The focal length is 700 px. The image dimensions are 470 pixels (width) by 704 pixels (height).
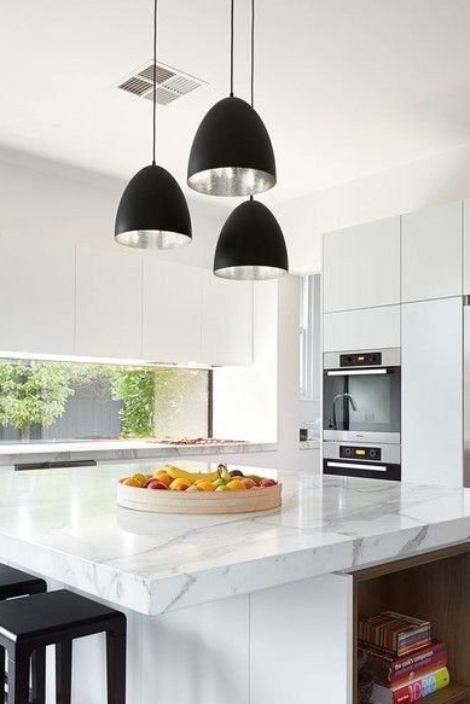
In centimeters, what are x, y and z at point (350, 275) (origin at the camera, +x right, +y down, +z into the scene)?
(72, -46, 440)

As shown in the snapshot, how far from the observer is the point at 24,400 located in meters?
4.71

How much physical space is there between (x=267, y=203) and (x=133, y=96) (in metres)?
2.01

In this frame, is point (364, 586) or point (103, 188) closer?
point (364, 586)

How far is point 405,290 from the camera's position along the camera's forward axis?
13.5 ft

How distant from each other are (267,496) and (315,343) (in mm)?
4063

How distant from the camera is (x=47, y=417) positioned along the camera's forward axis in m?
4.84

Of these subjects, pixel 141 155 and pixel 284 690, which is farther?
pixel 141 155

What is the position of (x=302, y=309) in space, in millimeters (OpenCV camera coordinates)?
(558, -343, 5864)

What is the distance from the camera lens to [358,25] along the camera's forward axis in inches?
121

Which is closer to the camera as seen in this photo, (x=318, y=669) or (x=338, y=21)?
(x=318, y=669)

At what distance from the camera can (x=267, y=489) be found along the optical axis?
6.18 feet

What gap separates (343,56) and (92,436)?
3.11m

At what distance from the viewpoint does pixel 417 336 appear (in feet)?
13.2

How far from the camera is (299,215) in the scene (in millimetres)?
5446

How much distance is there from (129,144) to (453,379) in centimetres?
239

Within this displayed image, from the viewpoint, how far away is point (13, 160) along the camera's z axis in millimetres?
4474

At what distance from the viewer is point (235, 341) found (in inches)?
216

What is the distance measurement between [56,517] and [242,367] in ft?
13.3

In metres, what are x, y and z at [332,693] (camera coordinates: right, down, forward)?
(0.21, 0.72, 1.44)

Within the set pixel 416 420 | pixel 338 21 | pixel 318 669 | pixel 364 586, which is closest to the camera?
pixel 318 669

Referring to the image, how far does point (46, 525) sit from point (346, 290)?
3151mm

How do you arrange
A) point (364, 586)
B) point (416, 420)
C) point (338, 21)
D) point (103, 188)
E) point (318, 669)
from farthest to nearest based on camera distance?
point (103, 188) → point (416, 420) → point (338, 21) → point (364, 586) → point (318, 669)
